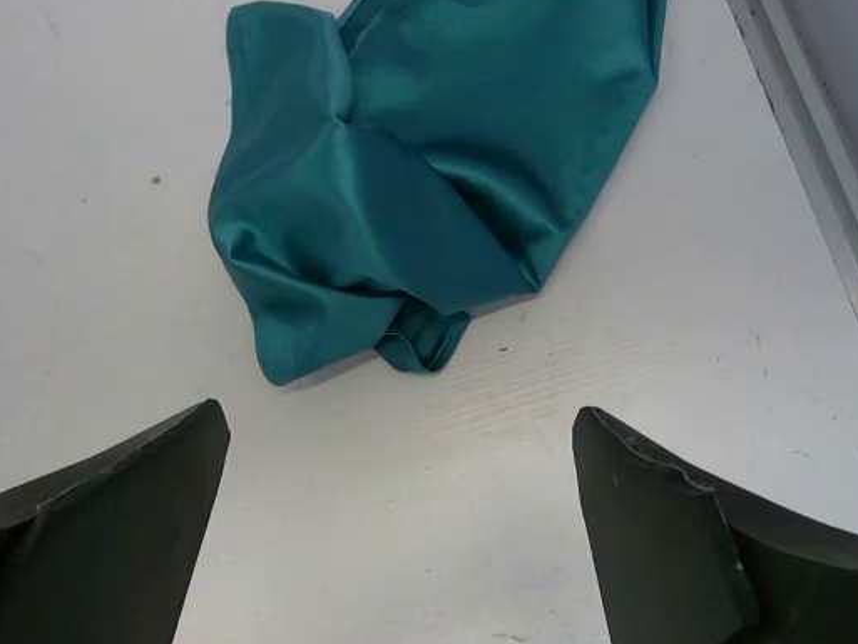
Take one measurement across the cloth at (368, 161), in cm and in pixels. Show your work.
Physical size ≈ 23.8 cm
Endpoints: (223, 161), (616, 161)
Size in pixels = 616 - 223 = 393 px
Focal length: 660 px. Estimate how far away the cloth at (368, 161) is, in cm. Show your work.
Distance from the camera = focal length * physical size / size in pixels = 660 * 23.8 / 393 = 40.0 cm
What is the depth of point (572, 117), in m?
0.392
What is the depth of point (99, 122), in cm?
46.7
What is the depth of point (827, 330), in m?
0.357
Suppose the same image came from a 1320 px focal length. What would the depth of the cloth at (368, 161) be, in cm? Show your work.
Distance from the camera = focal length * physical size / size in pixels = 1320 * 23.8 / 393 = 79.9 cm
